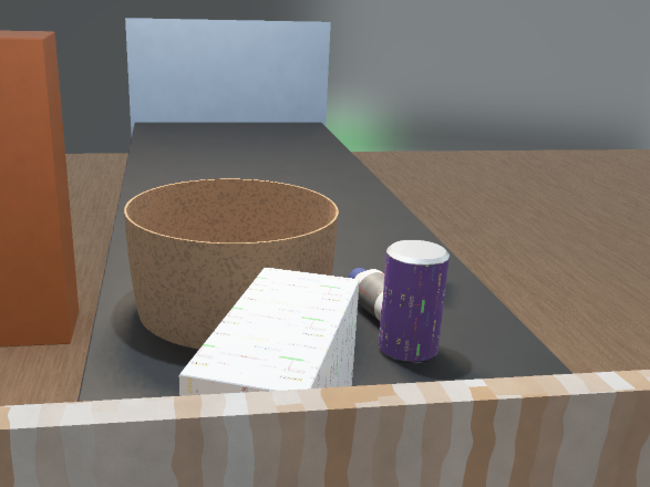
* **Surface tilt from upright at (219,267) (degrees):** 2
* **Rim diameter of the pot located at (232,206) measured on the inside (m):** 0.247
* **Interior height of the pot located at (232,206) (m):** 0.127
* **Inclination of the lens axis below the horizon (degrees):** 20
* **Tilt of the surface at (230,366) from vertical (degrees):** 90
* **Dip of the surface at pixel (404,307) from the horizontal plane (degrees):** 90
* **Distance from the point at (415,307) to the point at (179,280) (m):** 0.251
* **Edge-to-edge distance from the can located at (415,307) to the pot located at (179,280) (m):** 0.071
